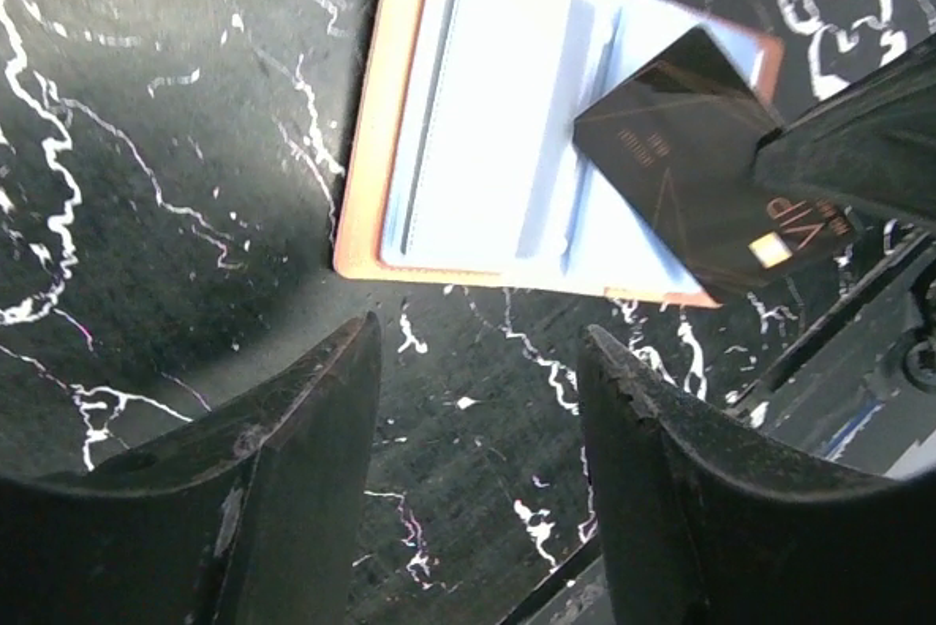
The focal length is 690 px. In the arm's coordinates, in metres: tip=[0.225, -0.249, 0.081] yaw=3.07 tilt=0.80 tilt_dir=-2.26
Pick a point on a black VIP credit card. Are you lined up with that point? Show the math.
Black VIP credit card: pixel (671, 135)
Where the gripper would land if lowered straight down: (361, 263)
Gap right in the image ≈ 0.092 m
Gap up in the image ≈ 0.038 m
Image right, in the arm's axes = (cos(yaw), sin(yaw)) = (cos(3.07), sin(3.07)) = (-0.997, 0.072)
Image up, in the arm's axes = (-sin(yaw), cos(yaw)) = (-0.072, -0.997)
Move = gap right × image right + gap up × image up = 0.092 × (-0.997, 0.072) + 0.038 × (-0.072, -0.997) = (-0.094, -0.031) m
Target = tip + move = (0.225, -0.249) + (-0.094, -0.031) = (0.131, -0.280) m
Distance to move = √((-0.094)² + (-0.031)²) = 0.099 m
Lined up (within 0.02 m)? 0.099 ≥ 0.02, so no
